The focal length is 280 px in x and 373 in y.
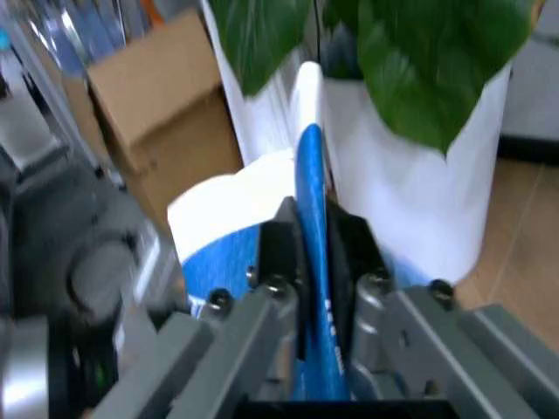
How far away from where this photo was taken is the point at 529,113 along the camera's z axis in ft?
2.526

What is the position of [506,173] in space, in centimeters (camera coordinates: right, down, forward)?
(66.8, -8.7, 82.1)

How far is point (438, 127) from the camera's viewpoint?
1.256 feet

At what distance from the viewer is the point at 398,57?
376mm

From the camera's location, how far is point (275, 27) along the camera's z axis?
334 millimetres

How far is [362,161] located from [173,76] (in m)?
0.575

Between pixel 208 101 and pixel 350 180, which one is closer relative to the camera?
pixel 350 180

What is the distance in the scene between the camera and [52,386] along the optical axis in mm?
231

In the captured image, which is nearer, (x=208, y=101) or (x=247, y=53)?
(x=247, y=53)

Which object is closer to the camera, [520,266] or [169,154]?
[520,266]

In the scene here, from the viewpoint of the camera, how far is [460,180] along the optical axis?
1.737 feet

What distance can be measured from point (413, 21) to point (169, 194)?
2.577 feet

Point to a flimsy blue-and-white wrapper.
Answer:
(310, 261)

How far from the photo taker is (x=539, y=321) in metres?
0.556

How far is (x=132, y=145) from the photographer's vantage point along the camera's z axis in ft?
2.524

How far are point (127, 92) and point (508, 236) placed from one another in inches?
40.24

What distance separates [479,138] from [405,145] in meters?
0.133

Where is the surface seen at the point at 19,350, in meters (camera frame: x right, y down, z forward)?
(-0.210, 0.084, 0.228)
